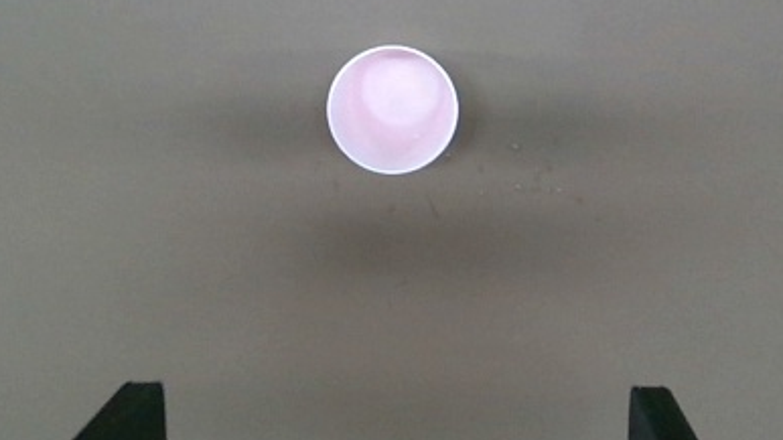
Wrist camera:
**Align with the pink cup: left or right?**
Aligning the TCP with the pink cup requires a shift to the left.

**Along the direction of approach, how far does the pink cup lie ahead of the tips?**
Looking down the gripper's axis, the fingertips are behind the pink cup by 36.6 cm.

